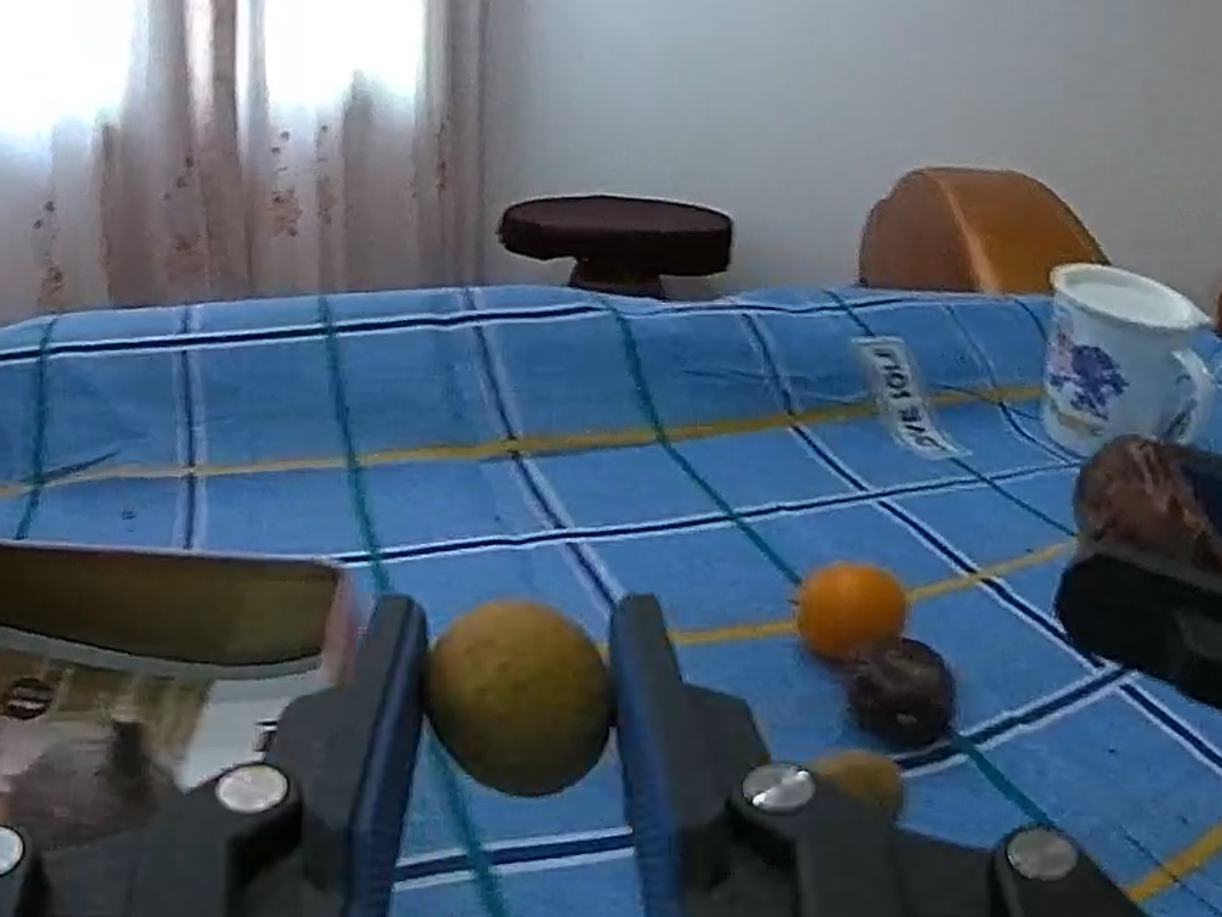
Q1. From the camera, which is not to the right of the other, the mug at (1118,369) or the yellow-green fruit at (521,692)?
A1. the yellow-green fruit

Q2. After a vertical flip of this frame, where would the mug at (1118,369) appear: left or right?
A2. right

Q3. Rotating the picture 90 degrees counterclockwise, which would sit farther right, the yellow-green fruit at (521,692) or the mug at (1118,369)?
A3. the yellow-green fruit

